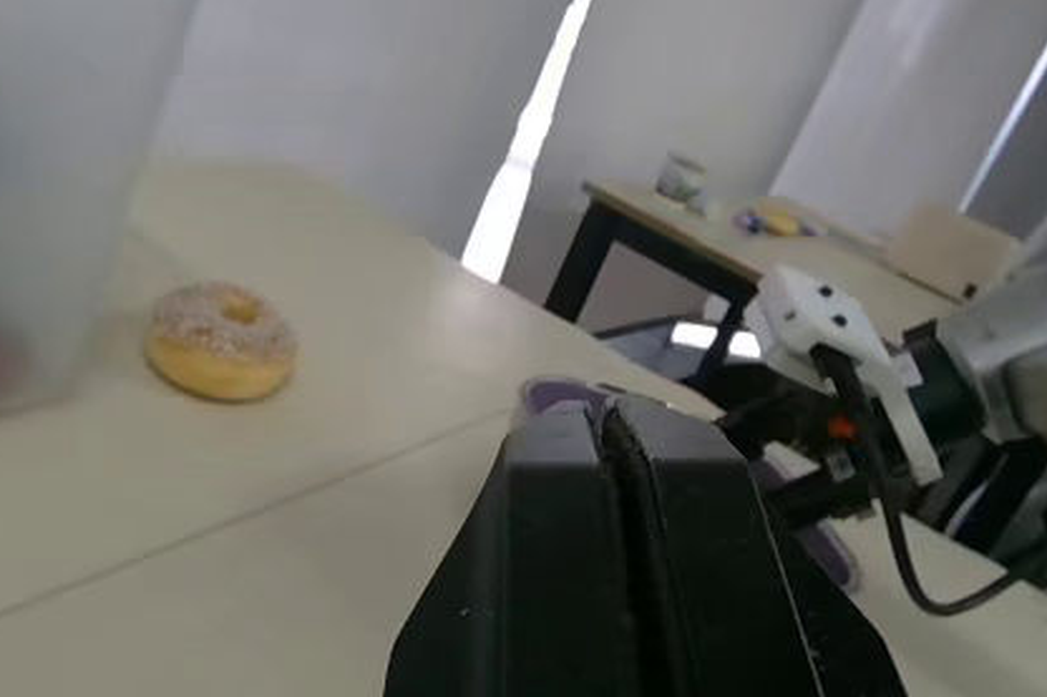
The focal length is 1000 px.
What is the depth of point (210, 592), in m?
0.367
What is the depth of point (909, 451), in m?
0.389
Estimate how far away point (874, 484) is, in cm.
38.6
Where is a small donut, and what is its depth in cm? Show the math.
Position in the image: (217, 343)
Endpoints: (152, 324), (296, 360)
Span in the image = sqrt((296 - 152)**2 + (360 - 324)**2) = 148 px
Real span ~ 7.4 cm
Distance from the camera = focal length * real span / span in the image = 1000 * 7.4 / 148 = 50.0 cm
